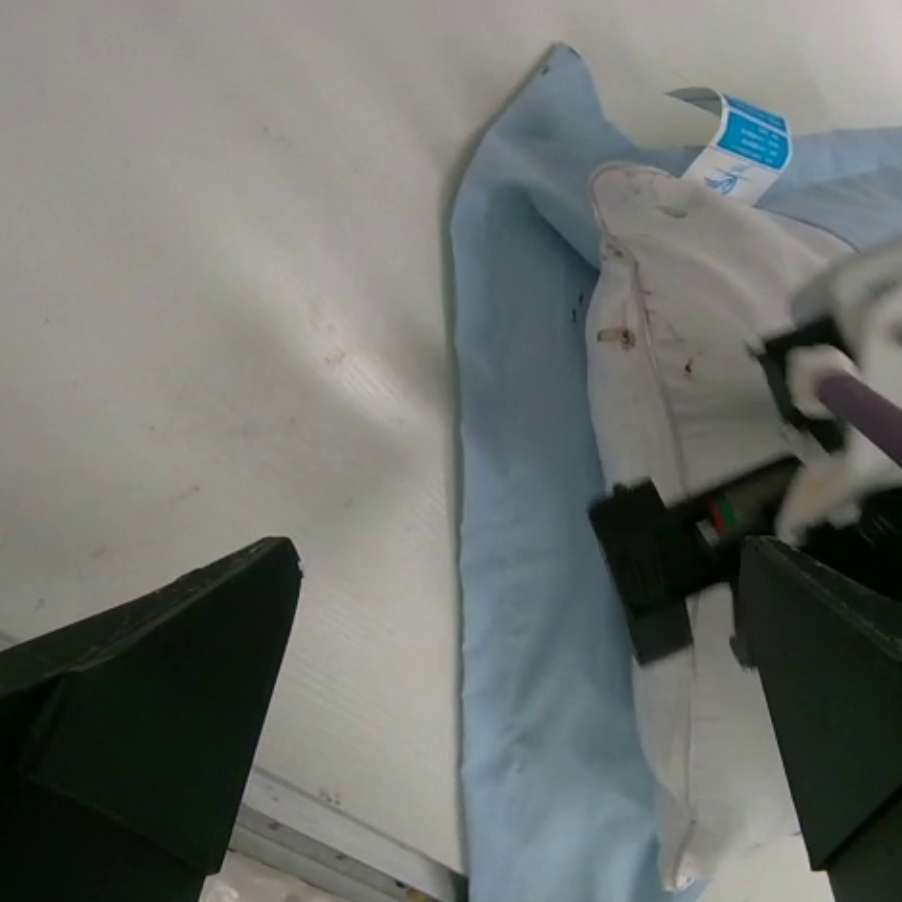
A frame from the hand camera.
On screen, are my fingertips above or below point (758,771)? above
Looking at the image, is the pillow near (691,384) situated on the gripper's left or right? right
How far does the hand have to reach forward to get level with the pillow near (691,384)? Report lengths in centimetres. 14.7
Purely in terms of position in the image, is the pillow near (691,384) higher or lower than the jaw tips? higher
